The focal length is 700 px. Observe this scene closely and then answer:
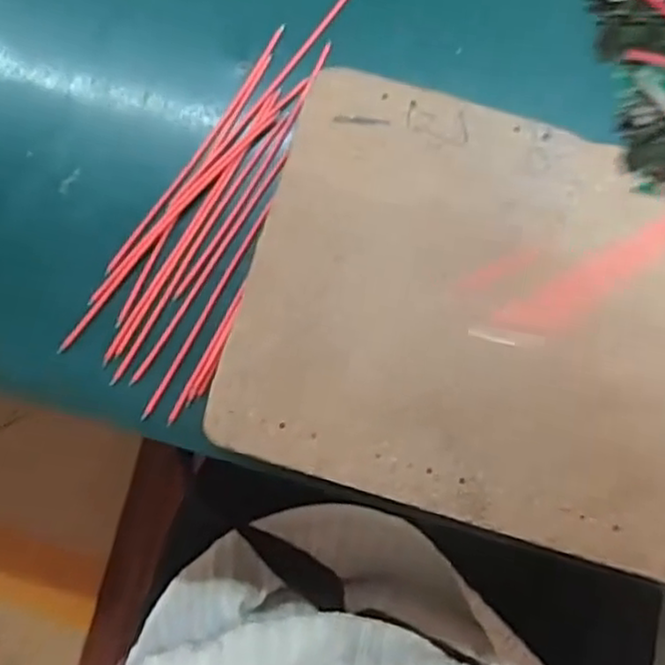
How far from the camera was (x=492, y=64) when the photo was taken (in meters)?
0.33

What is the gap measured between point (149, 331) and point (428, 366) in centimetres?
12.7

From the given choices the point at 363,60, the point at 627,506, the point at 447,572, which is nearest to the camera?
the point at 627,506

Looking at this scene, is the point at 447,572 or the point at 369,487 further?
the point at 447,572

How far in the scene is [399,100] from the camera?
0.993ft

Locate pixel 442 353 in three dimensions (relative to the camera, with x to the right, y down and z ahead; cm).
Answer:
(4.6, 0.7, 28.9)

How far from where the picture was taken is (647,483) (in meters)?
0.28

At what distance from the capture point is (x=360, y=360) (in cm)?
29.1

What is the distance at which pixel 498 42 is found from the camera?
12.97 inches

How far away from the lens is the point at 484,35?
33.1 centimetres

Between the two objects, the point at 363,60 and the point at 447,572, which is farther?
the point at 447,572

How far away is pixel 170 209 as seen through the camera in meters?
0.33

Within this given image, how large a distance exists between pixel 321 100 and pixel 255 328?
0.10 metres

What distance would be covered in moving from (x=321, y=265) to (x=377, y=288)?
2.5cm

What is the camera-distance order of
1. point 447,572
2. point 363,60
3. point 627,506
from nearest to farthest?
point 627,506 < point 363,60 < point 447,572

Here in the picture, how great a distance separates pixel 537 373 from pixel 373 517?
0.709 ft

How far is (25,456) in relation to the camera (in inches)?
30.58

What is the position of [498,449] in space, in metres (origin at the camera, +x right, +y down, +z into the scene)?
(0.066, 0.045, 0.282)

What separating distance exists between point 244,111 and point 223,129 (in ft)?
0.04

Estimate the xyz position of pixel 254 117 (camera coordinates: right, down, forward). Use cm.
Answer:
(-3.7, -10.4, 33.0)

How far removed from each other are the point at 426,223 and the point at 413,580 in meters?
0.25

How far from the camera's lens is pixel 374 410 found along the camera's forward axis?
0.29m
